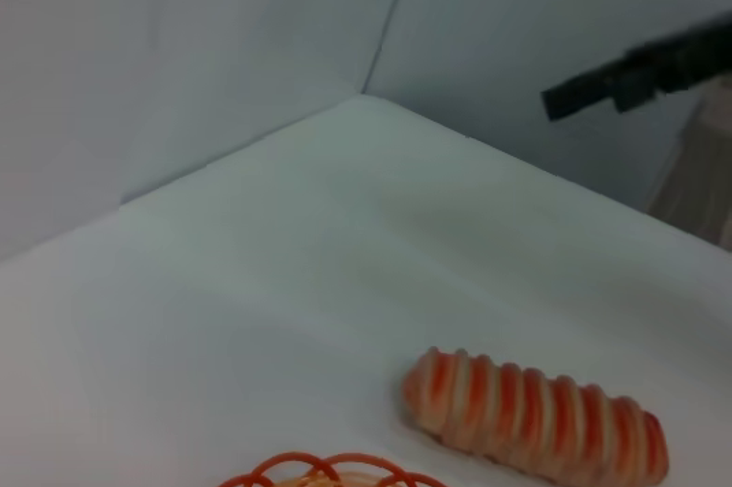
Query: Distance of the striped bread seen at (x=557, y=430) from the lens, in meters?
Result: Measured from the camera, the striped bread seen at (x=557, y=430) is 0.447 m away.
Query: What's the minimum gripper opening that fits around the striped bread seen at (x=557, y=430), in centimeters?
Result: The striped bread seen at (x=557, y=430) is roughly 5.3 cm across.
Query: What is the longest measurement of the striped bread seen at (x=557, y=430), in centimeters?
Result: Judging from the image, the striped bread seen at (x=557, y=430) is about 14.5 cm long.
